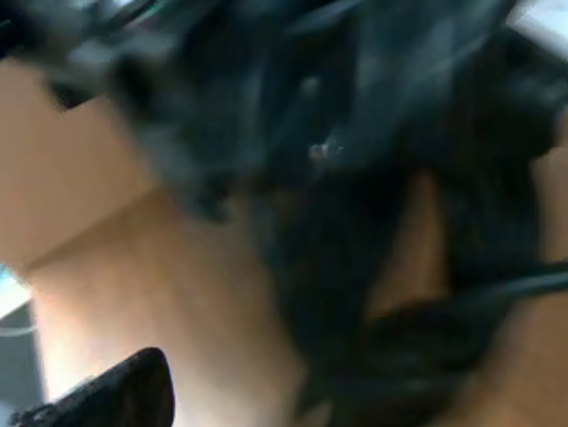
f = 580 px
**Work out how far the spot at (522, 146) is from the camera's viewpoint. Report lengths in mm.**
About 129 mm.

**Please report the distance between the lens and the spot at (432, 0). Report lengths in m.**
About 0.123 m.

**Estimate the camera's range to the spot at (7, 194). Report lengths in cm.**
About 96.1 cm.

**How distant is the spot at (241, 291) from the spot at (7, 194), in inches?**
About 17.3 in.

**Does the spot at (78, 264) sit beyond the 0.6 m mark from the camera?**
Yes.

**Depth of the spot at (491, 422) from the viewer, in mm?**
About 482 mm.

